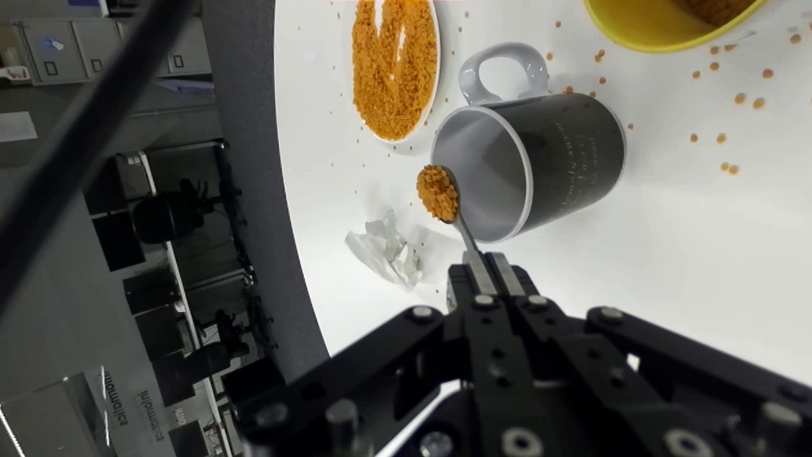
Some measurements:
Check whether the width of the white tissue near <382, 249> is under 0.03 m. (Y/N) N
Which is the closer of the two, the dark mug near <531, 150> or the white tissue near <382, 249>? Answer in a sentence. For the dark mug near <531, 150> versus the white tissue near <382, 249>, closer to the camera is the dark mug.
Report the longest visible dimension of the white tissue near <382, 249>. [metres] Round it. Answer in a sentence. At full length, the white tissue near <382, 249> measures close to 0.09 m.
